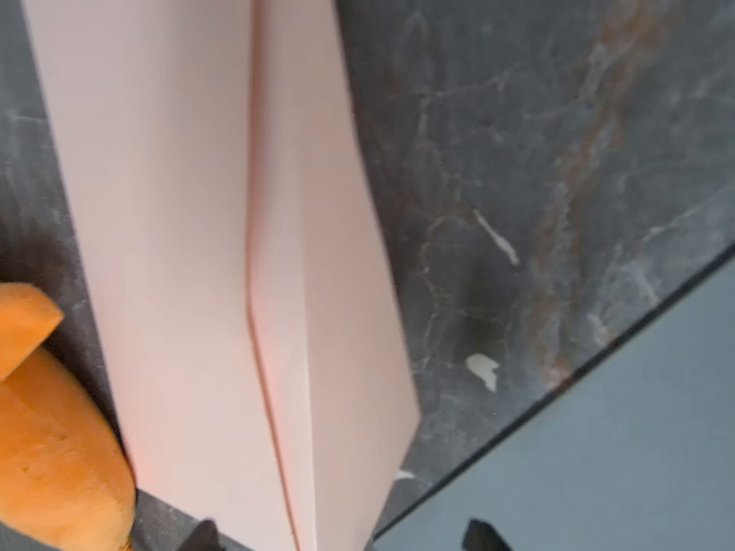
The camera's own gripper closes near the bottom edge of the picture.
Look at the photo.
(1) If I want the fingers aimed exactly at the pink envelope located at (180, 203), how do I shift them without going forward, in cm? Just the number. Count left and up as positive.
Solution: [+5.8, +4.7]
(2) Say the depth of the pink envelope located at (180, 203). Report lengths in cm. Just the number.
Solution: 14.7
